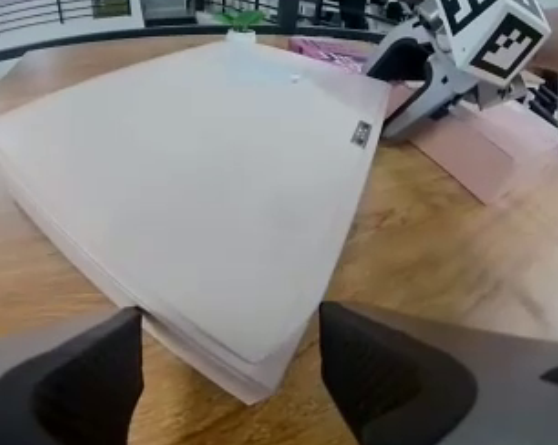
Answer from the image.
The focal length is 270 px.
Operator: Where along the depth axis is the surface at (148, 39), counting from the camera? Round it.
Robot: 50 cm
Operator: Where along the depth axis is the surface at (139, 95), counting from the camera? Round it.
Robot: 13 cm
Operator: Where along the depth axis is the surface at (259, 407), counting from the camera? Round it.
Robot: 13 cm
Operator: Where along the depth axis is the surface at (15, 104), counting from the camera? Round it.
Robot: 25 cm
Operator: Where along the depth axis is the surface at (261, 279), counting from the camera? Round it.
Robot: 10 cm
